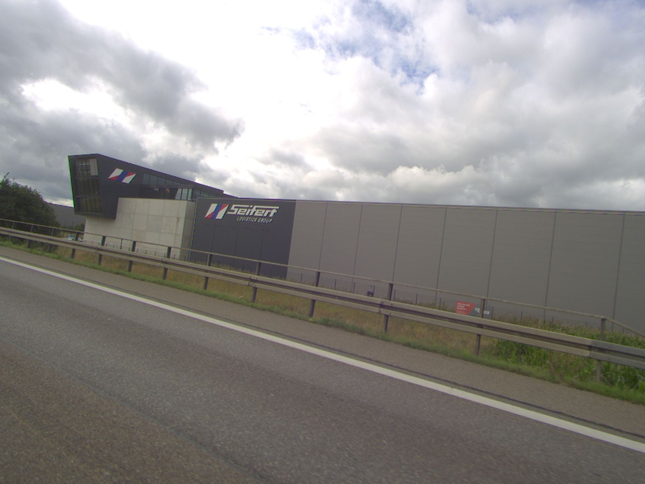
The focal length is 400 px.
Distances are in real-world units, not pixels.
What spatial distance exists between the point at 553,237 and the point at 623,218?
7.76 meters

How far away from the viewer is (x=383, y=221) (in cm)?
6568

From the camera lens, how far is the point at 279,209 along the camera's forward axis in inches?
3113

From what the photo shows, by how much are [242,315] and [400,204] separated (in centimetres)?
5813

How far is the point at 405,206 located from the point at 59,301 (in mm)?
59645

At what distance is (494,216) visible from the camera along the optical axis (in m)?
55.8

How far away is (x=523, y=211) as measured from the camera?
53571 millimetres

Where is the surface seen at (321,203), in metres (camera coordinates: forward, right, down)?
(73.31, -0.20, -6.82)

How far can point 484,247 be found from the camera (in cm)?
5594

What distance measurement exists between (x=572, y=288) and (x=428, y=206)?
22.6m

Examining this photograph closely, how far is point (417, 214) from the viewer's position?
62487mm

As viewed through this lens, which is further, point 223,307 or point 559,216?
point 559,216

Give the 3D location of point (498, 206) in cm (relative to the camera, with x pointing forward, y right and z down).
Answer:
(5552, 2498, -488)

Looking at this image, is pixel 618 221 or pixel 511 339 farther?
pixel 618 221

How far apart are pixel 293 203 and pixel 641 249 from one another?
54429 millimetres

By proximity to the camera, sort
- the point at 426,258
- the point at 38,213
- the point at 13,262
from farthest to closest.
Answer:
the point at 426,258 > the point at 38,213 > the point at 13,262

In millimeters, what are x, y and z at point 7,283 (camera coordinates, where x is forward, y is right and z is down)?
(8596, -6576, 840)

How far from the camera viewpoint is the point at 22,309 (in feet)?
20.7

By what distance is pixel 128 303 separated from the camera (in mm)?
8007

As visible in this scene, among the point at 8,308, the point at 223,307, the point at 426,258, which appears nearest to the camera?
the point at 8,308

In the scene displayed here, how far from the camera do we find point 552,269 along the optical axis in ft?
166

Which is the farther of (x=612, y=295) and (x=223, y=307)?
(x=612, y=295)

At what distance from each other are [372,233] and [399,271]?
26.5ft
